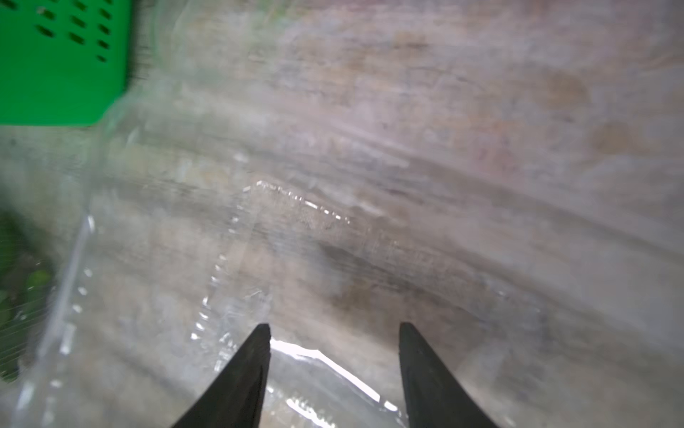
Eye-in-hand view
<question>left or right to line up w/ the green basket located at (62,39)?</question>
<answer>left</answer>
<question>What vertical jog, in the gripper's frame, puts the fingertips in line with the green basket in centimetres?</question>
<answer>10.4 cm up</answer>
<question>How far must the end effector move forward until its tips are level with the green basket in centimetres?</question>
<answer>7.8 cm</answer>
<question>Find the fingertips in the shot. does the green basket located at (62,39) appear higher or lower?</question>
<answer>higher</answer>
